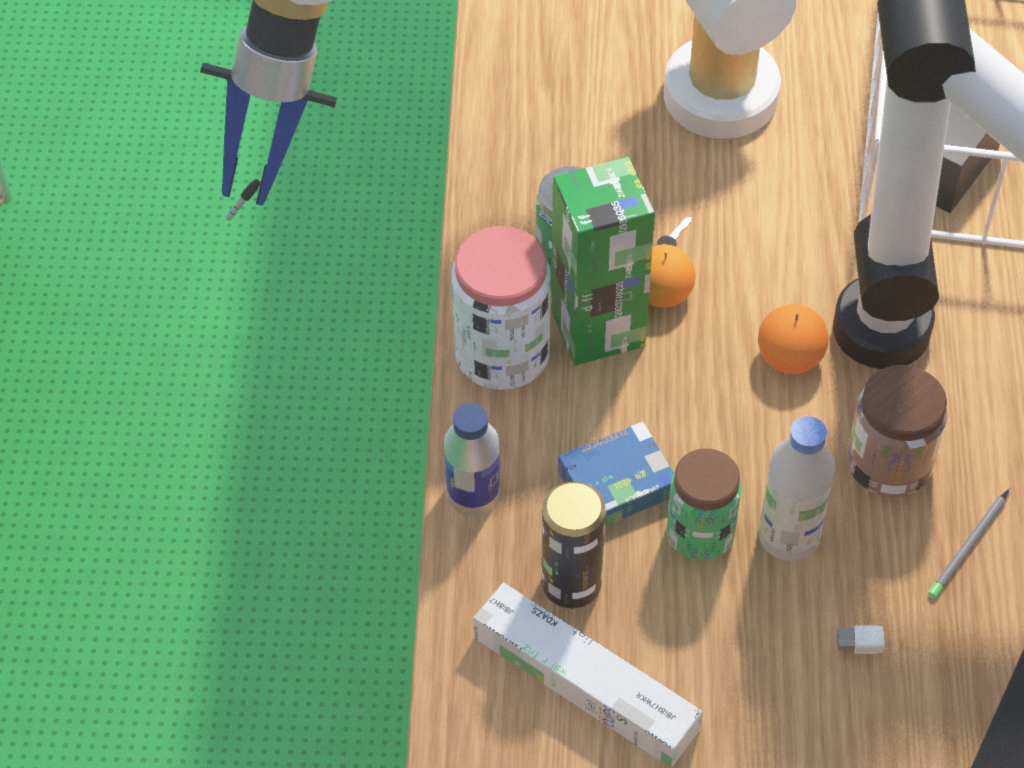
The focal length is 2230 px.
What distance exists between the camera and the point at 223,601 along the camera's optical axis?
2.782 meters

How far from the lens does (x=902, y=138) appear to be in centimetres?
185.2

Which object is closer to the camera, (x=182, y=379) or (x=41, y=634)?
(x=41, y=634)

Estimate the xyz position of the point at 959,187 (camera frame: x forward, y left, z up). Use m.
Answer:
(2.177, -0.438, 0.192)

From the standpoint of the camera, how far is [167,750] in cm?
266.9

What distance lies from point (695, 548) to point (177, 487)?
3.587 ft

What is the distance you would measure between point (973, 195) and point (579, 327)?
450 mm

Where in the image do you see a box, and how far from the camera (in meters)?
[587,674], 1.878 meters

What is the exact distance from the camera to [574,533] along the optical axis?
184.6 cm

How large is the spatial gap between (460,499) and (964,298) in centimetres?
53.9

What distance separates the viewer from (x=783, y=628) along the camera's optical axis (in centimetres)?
194.3

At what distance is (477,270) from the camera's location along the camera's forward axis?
6.507 ft

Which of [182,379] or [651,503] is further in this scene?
[182,379]

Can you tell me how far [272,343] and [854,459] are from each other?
1.190 m

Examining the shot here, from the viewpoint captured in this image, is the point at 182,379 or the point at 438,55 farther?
the point at 438,55

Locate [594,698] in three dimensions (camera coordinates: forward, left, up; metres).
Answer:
(1.866, -0.069, -0.264)

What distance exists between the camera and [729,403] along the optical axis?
2.076 meters

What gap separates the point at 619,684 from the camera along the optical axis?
1.872 meters
